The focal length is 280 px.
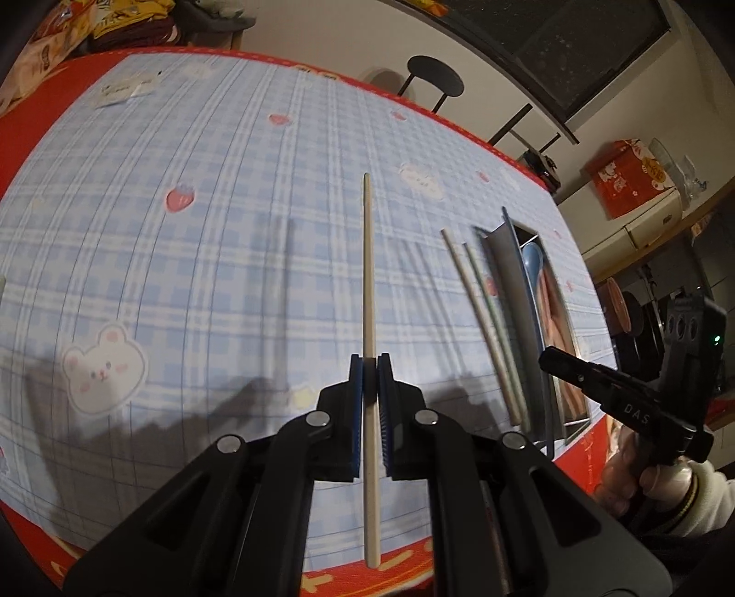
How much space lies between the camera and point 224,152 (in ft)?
0.70

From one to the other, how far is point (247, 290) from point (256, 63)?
0.39m

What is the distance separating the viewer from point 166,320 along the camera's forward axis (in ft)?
0.47

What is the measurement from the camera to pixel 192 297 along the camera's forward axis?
158mm

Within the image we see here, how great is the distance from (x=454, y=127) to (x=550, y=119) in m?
1.26

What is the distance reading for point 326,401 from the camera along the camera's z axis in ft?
0.28

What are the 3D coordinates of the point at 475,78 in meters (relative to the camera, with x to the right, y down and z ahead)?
(0.507, -1.015, 0.970)

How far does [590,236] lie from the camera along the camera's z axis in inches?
55.87

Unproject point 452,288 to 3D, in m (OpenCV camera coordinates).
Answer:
(0.084, -0.007, 0.274)

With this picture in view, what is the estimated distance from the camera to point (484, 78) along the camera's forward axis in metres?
0.96

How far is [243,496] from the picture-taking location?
51 mm

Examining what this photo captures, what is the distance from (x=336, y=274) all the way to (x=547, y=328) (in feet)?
0.89

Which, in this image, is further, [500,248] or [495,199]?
[495,199]

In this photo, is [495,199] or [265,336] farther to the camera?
[495,199]

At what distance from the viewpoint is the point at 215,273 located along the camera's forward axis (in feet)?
0.56

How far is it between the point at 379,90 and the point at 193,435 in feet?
1.85

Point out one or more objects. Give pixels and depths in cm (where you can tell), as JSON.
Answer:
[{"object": "dark window", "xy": [593, 51]}, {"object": "bench", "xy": [193, 257], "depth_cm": 16.8}, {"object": "cream cabinet", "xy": [643, 221]}, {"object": "red box", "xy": [630, 177]}, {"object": "black round-seated stool", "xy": [434, 81], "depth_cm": 84.4}, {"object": "cream chopstick", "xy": [369, 257]}]

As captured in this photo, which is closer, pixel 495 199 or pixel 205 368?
pixel 205 368
